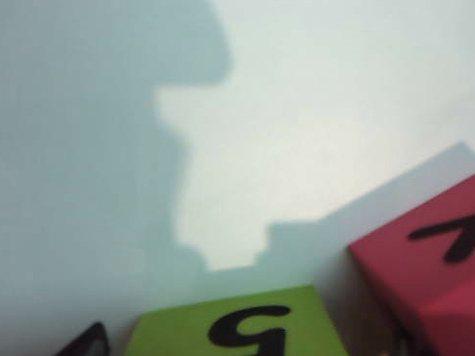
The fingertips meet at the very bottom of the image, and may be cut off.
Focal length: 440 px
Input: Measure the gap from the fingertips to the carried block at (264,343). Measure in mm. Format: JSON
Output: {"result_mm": 8}
